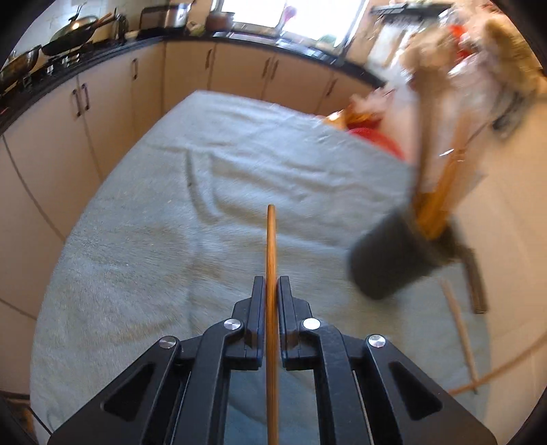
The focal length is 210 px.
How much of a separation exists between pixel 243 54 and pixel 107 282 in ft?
4.376

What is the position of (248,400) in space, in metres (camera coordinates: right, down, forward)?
(-0.017, 0.128, 0.118)

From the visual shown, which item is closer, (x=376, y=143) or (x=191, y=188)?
(x=191, y=188)

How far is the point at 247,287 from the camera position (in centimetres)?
17.2

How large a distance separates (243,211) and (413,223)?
6.30 inches

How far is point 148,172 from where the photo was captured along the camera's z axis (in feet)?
0.685

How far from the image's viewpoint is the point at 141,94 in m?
0.876

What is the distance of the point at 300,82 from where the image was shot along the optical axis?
1058mm

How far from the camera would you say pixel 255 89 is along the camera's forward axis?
3.665 feet

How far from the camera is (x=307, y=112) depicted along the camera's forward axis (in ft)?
4.008

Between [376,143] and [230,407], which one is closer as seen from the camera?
[230,407]

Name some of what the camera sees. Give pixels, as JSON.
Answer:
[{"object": "chopstick", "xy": [271, 246]}]

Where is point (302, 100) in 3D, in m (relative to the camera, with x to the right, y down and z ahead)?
(0.194, -0.813, 1.160)

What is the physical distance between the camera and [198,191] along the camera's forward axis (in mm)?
213

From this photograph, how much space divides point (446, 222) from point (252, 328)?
0.206 meters

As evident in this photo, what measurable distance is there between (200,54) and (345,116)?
96.9 centimetres

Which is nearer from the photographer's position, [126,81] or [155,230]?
[155,230]

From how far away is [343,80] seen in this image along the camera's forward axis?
1.005m
